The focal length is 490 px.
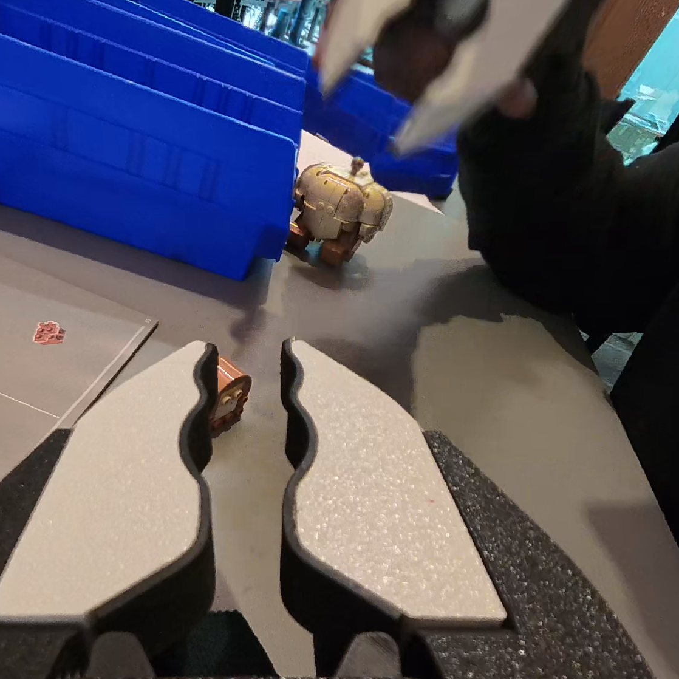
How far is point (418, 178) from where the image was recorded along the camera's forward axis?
73.4 cm

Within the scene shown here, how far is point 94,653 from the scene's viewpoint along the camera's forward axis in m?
0.050

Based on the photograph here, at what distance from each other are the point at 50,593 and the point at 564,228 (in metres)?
0.487

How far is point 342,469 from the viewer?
0.085 m

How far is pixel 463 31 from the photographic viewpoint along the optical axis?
0.866 feet

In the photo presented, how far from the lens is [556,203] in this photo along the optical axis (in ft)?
1.486

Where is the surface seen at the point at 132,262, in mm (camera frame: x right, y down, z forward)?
(-139, -50, 313)

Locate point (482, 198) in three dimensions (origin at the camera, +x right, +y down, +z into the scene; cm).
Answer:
(11.4, -11.6, 46.1)

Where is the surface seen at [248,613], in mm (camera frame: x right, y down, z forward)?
(-33, 99, 164)

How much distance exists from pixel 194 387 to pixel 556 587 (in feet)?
0.237

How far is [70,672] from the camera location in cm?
5.2

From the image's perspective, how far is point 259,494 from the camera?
208 mm

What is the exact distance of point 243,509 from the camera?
0.652 ft

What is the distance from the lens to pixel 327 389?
106mm

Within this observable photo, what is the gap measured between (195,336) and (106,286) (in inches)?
2.51
